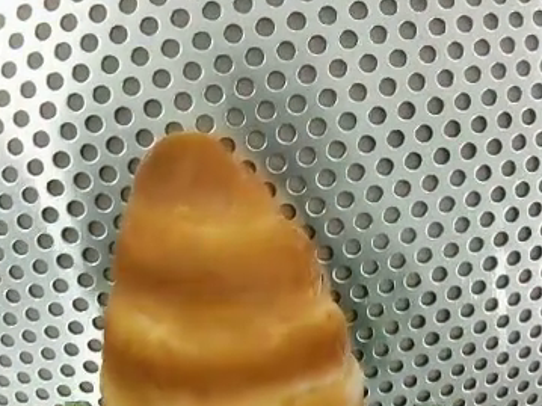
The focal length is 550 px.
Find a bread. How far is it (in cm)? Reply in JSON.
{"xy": [233, 379], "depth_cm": 11.6}
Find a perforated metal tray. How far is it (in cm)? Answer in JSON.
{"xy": [449, 73], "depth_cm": 13.6}
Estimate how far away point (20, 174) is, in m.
0.141
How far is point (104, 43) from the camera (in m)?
0.130
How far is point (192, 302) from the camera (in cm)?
11.5
